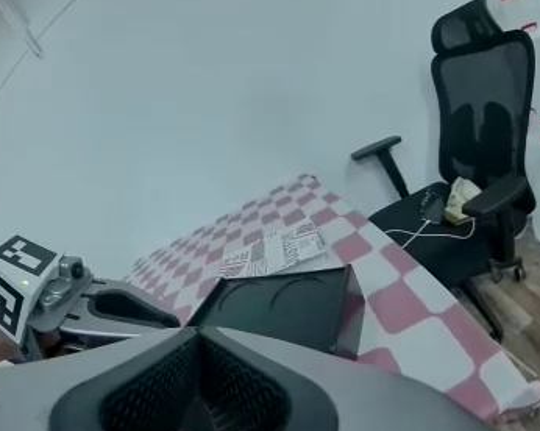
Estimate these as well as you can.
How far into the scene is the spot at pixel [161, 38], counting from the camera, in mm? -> The spot at pixel [161, 38] sits about 812 millimeters away.
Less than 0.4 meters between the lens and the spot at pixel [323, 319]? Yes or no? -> yes
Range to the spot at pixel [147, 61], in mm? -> 834 millimeters from the camera.
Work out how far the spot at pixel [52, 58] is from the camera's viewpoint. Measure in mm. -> About 728 millimeters from the camera.
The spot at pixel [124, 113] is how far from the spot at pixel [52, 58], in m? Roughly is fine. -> That's roughly 0.56 meters.
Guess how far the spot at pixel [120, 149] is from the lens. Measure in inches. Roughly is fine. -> 37 inches or so.
